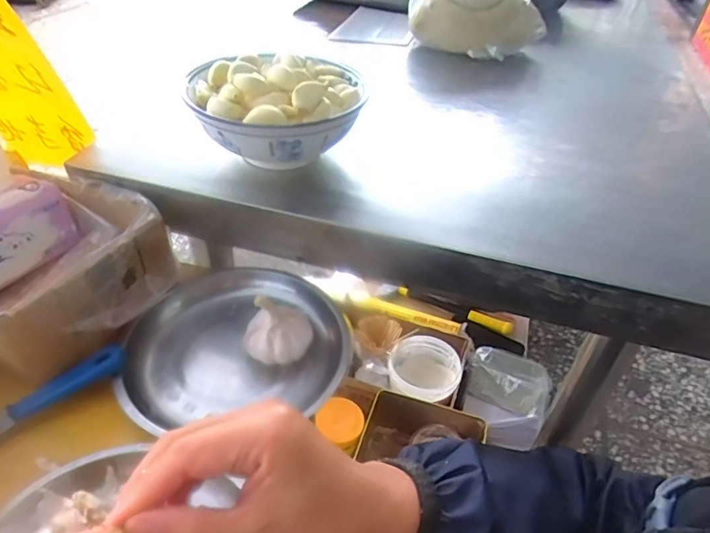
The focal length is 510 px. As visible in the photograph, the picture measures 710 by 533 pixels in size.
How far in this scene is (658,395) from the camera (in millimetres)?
1235

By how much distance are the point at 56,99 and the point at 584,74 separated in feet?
2.062

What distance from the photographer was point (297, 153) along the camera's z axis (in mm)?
418

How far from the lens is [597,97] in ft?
2.018

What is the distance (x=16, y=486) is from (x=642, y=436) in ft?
4.067

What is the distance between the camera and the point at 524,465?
0.315 m

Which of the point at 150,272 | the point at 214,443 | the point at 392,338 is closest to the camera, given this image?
the point at 214,443

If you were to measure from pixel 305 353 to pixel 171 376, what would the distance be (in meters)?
0.112

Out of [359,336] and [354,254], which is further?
[359,336]

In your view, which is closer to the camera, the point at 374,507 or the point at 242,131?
the point at 374,507

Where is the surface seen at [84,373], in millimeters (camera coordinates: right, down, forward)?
(-205, 81, 391)

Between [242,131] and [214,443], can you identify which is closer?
[214,443]

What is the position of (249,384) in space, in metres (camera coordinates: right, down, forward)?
(-0.086, 0.096, 0.418)

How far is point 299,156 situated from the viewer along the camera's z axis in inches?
16.81

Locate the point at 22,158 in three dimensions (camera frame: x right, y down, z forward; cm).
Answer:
(-36.2, -11.8, 55.9)

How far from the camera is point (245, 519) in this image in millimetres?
212

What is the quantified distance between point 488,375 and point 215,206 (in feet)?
2.152

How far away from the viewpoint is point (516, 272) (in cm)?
38.5

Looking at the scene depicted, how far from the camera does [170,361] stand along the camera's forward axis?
0.446 m

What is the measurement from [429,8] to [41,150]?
0.513m

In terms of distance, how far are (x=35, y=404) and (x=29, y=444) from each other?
0.027 m

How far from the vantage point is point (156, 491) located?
21.1cm

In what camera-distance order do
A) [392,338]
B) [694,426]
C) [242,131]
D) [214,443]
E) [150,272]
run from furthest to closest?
[694,426], [392,338], [150,272], [242,131], [214,443]
